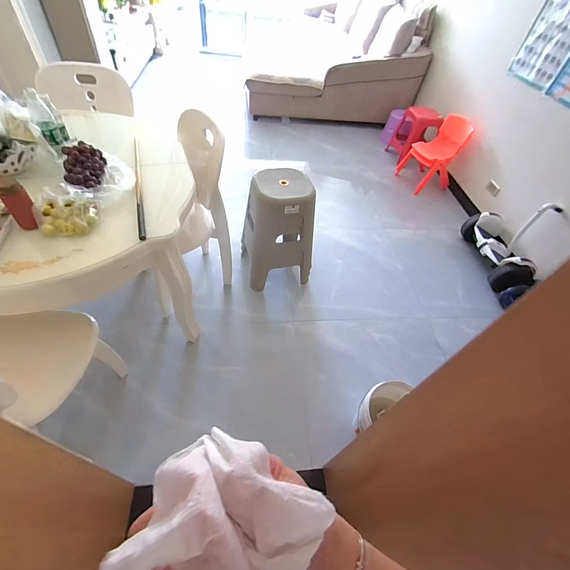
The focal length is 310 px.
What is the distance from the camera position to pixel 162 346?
4.864ft

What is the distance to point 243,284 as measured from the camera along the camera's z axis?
73.59 inches

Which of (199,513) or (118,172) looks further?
(118,172)

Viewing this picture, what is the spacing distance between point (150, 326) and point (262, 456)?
1.40m

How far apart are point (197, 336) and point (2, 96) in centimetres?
114.2

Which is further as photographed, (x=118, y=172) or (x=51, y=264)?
(x=118, y=172)

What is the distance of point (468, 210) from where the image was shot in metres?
2.49

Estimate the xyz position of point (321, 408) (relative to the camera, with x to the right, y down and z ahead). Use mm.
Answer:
(172, 576, 1427)

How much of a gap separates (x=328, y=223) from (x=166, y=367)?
1561 millimetres

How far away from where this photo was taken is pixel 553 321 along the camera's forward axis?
0.35 m

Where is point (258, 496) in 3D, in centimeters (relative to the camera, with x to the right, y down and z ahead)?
(-2.2, 17.8, 25.7)

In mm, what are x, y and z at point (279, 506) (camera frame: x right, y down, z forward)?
(-5, 187, 257)

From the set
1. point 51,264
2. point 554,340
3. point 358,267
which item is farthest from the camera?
point 358,267

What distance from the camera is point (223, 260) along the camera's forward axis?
1623 millimetres

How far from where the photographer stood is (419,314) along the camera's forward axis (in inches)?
70.98

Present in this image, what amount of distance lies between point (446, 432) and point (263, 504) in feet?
1.47

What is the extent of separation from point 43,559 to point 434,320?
1848mm

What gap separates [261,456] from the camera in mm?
289

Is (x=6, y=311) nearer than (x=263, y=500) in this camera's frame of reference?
No

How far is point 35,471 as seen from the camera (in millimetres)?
583

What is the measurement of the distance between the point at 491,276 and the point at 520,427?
1853 mm

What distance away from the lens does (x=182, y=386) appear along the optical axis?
55.84 inches

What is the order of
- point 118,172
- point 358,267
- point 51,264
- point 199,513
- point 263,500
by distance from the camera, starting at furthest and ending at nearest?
point 358,267, point 118,172, point 51,264, point 263,500, point 199,513
